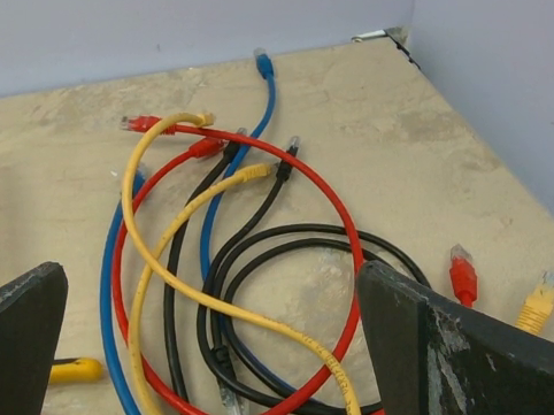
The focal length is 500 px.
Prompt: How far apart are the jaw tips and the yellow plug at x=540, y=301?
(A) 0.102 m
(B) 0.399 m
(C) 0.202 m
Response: C

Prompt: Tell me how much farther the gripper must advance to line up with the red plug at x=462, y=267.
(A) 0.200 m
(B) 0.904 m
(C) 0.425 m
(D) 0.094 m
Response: D

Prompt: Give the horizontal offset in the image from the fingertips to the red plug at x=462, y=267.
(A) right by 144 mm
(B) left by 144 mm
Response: A

